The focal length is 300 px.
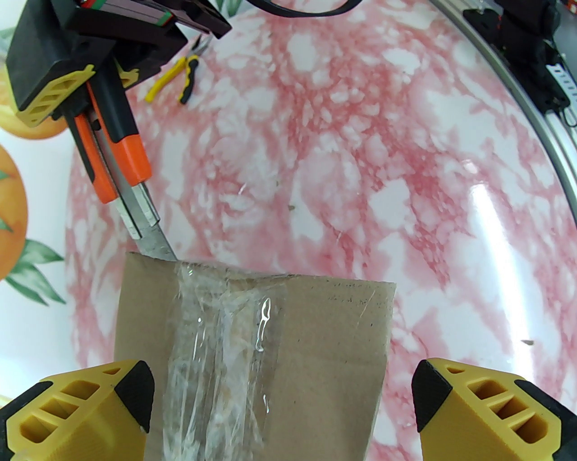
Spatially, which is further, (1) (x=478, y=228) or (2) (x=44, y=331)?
(2) (x=44, y=331)

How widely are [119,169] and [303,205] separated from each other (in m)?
0.21

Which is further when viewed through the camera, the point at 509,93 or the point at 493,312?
the point at 509,93

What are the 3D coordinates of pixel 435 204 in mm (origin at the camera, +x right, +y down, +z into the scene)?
(142, -26, 254)

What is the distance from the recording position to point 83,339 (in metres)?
0.37

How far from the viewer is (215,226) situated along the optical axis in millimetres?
326

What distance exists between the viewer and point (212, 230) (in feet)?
1.07

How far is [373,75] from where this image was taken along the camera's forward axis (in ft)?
1.00

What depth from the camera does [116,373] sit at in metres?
0.08

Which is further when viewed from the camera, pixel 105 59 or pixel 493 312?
pixel 493 312

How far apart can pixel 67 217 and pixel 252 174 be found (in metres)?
0.38

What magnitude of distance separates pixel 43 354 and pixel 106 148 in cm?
44.2

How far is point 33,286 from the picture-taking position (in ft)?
1.17

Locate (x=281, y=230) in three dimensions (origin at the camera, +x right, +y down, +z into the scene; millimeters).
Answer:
(0, -1, 299)

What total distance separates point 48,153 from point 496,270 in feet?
2.35

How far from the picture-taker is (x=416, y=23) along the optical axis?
1.004 feet

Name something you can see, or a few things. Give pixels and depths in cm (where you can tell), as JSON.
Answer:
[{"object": "orange-and-black utility knife", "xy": [121, 149], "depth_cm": 10.3}, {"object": "express box", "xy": [324, 341]}]

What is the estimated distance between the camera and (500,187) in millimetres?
233
